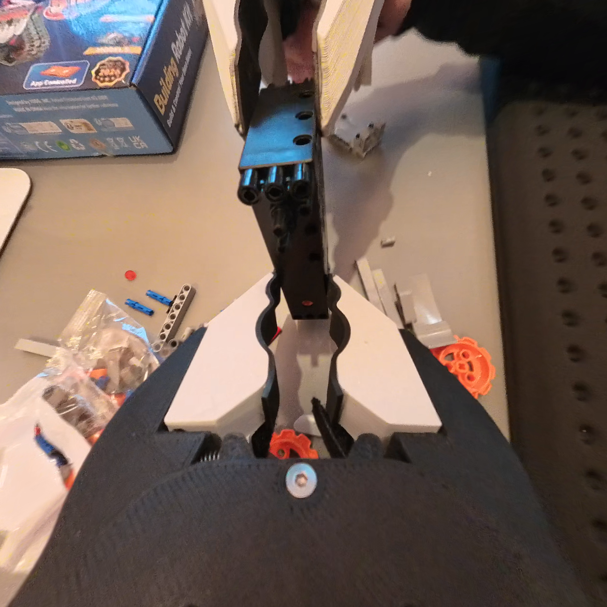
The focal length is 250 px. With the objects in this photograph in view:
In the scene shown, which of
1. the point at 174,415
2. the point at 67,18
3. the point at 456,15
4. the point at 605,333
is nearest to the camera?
the point at 174,415

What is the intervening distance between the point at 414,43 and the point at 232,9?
0.285m

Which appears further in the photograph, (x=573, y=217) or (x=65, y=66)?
(x=65, y=66)

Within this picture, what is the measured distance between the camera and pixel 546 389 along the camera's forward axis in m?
0.147

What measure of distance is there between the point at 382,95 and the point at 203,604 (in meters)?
0.341

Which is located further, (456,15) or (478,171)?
(478,171)

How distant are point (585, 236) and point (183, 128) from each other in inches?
13.80

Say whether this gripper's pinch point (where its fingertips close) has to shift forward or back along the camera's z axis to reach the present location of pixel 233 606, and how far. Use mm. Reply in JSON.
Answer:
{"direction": "back", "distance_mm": 116}

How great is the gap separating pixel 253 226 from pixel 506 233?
7.67 inches

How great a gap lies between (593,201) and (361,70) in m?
0.187

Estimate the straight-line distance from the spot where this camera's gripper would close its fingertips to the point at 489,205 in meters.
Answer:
0.172

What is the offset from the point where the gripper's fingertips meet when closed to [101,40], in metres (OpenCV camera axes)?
(-0.170, -0.206, 0.063)

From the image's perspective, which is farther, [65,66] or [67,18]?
[67,18]

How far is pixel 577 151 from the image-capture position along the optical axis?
0.620ft

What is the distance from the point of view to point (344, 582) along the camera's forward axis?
0.038 m

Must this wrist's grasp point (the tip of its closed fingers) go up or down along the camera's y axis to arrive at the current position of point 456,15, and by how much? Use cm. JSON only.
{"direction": "up", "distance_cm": 18.0}

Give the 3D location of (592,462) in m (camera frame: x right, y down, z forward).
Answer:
(0.151, 0.083, 0.133)

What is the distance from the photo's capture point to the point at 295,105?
96mm

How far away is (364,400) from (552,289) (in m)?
0.173

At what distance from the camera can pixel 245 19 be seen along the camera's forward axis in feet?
0.309

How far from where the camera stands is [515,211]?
18.5cm

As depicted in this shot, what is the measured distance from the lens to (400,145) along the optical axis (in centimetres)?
23.1

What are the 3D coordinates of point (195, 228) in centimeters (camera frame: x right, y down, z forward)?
(-9.5, -6.6, 22.3)

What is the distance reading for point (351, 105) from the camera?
0.250 metres

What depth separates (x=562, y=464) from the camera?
0.445 feet

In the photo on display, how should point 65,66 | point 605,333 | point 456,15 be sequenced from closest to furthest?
1. point 605,333
2. point 456,15
3. point 65,66

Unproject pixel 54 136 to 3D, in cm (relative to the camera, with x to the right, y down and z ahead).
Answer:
(-23.1, -15.6, 23.7)
